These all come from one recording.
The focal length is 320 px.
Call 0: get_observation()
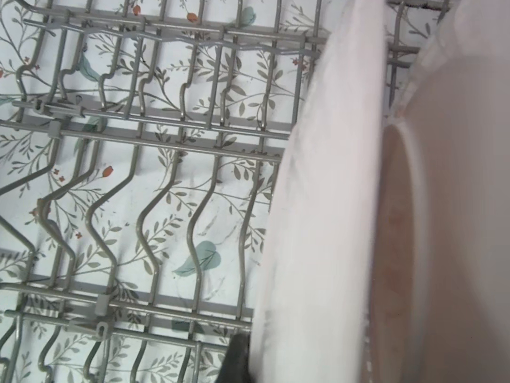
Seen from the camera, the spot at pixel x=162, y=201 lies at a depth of 22 centimetres.
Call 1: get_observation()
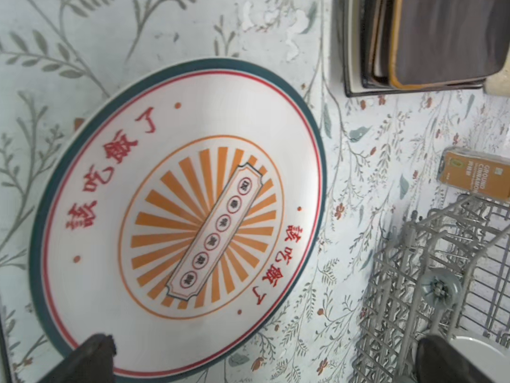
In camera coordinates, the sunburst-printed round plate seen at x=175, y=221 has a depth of 18 centimetres.
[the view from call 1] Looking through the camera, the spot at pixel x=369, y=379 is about 40 centimetres away.
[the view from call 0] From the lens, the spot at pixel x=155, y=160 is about 22 centimetres away.
